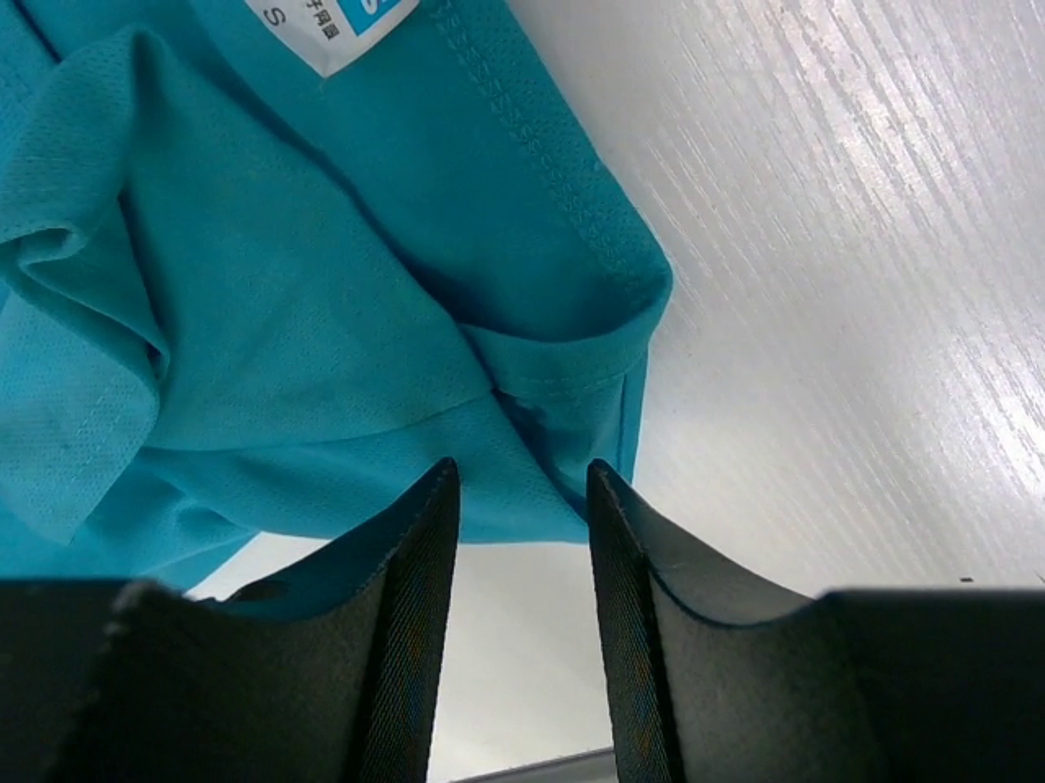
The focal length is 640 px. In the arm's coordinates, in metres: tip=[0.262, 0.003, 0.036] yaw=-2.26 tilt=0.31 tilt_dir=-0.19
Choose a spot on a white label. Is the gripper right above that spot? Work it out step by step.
White label: at (329, 33)
Where the gripper would land: (532, 435)
Offset right in the image ≈ -0.038 m
Offset up in the image ≈ 0.087 m
Image right, in the arm's axes = (cos(yaw), sin(yaw)) = (cos(-2.26), sin(-2.26)) = (-0.636, -0.772)
Image up, in the arm's axes = (-sin(yaw), cos(yaw)) = (0.772, -0.636)
Move = offset right × image right + offset up × image up = -0.038 × (-0.636, -0.772) + 0.087 × (0.772, -0.636) = (0.091, -0.026) m
Target = tip + move = (0.262, 0.003) + (0.091, -0.026) = (0.353, -0.023) m
Length of the move = √(0.091² + (-0.026)²) = 0.095 m
Lined up (within 0.02 m)? 0.095 ≥ 0.02, so no
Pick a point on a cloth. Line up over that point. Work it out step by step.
Cloth: at (291, 286)
Where the gripper would land: (532, 435)
Offset right in the image ≈ -0.055 m
Offset up in the image ≈ 0.036 m
Image right, in the arm's axes = (cos(yaw), sin(yaw)) = (cos(-2.26), sin(-2.26)) = (-0.636, -0.772)
Image up, in the arm's axes = (-sin(yaw), cos(yaw)) = (0.772, -0.636)
Move = offset right × image right + offset up × image up = -0.055 × (-0.636, -0.772) + 0.036 × (0.772, -0.636) = (0.063, 0.020) m
Target = tip + move = (0.262, 0.003) + (0.063, 0.020) = (0.325, 0.023) m
Length of the move = √(0.063² + 0.020²) = 0.066 m
Already lined up (within 0.02 m)? 0.066 ≥ 0.02, so no
